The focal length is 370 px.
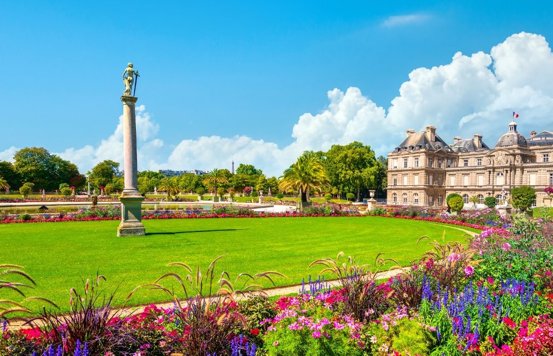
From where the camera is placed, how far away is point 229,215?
3206cm

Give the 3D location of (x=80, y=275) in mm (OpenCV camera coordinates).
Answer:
(-5085, 2577, 10196)

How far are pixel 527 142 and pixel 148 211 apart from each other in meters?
57.8

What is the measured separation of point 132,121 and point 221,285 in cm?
1652

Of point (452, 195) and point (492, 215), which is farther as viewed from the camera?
point (452, 195)

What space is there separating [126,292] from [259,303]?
163 inches

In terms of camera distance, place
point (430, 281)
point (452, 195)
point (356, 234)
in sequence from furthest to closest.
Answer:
point (452, 195)
point (356, 234)
point (430, 281)

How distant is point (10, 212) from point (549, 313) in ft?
124

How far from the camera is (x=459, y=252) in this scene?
7929 millimetres

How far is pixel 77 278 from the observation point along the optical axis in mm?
9922

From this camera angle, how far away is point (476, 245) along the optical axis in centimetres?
952

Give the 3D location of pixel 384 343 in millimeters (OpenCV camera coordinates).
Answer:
(1429, 2175, 4622)

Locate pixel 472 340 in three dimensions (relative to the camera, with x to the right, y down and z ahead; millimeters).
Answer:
(2599, 2163, 4536)

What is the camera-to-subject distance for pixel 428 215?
31.1 metres

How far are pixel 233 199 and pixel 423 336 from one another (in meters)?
67.6

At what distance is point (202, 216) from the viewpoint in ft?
103

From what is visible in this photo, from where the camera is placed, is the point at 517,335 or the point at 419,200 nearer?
the point at 517,335

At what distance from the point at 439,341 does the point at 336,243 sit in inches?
456

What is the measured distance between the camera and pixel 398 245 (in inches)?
616

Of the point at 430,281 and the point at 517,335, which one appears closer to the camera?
the point at 517,335

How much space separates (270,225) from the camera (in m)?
25.1

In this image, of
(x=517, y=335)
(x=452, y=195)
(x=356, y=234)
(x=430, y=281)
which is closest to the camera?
(x=517, y=335)

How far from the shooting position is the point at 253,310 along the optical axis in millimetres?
5661
